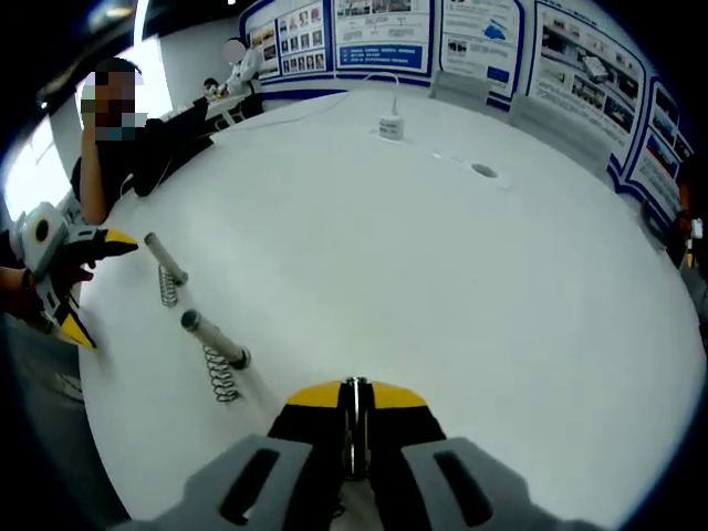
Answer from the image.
point x=501, y=429 depth estimate: 99 millimetres
camera range to point x=528, y=386: 113 millimetres
point x=353, y=318–point x=180, y=257 distance: 193 millimetres
